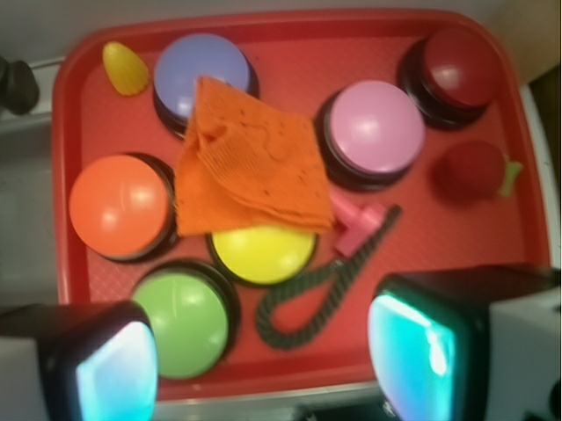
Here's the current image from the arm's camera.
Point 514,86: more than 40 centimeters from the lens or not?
No
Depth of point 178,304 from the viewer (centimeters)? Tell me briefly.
Looking through the camera, point 178,304 is about 19.1 centimeters away.
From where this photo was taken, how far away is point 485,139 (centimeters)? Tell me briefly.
The camera is separated from point 485,139 by 25.9 centimeters.
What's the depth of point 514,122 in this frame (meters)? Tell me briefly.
Point 514,122 has a depth from the camera of 0.255 meters.
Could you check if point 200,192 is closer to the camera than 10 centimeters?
No
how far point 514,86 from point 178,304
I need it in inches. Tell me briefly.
In the real scene, point 514,86 and point 178,304 are separated by 13.4 inches, point to point.
